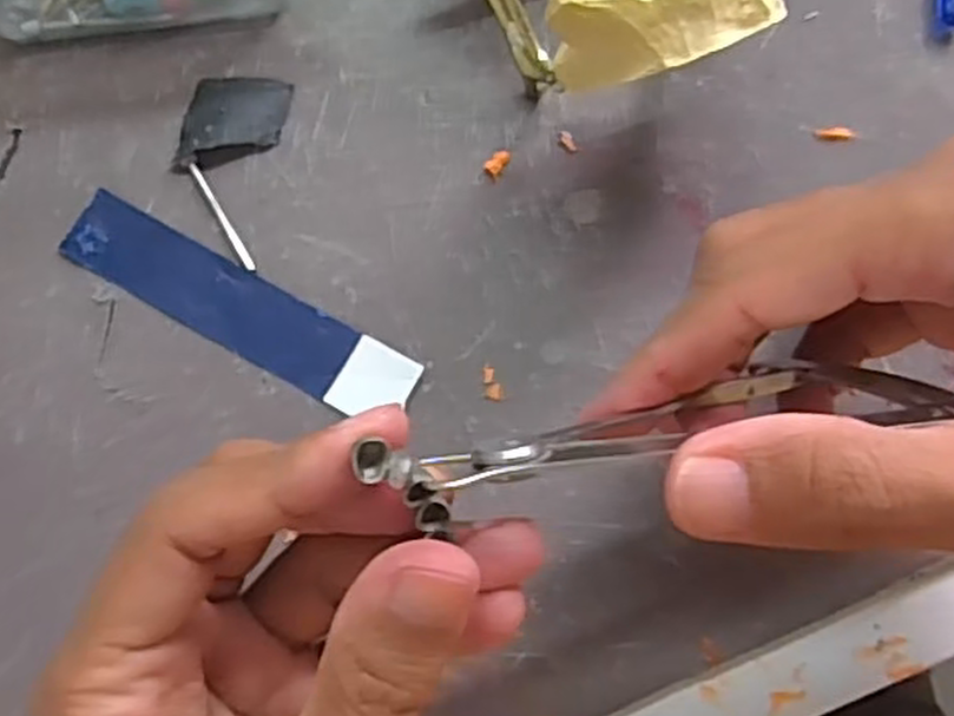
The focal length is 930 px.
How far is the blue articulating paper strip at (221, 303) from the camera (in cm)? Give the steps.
Endpoints: (76, 221), (406, 404)
Actual size ≈ 10.2 cm
Apparent size = √((406 - 76)² + (404 - 221)²) = 377 px
Distance from the camera = focal length · actual size / apparent size = 930 · 10.2 / 377 = 25.2 cm
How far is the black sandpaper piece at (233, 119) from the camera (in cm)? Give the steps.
Endpoints: (181, 124), (286, 124)
Actual size ≈ 3.0 cm
Apparent size = 286 - 181 = 105 px
Distance from the camera = focal length · actual size / apparent size = 930 · 3.0 / 105 = 26.6 cm
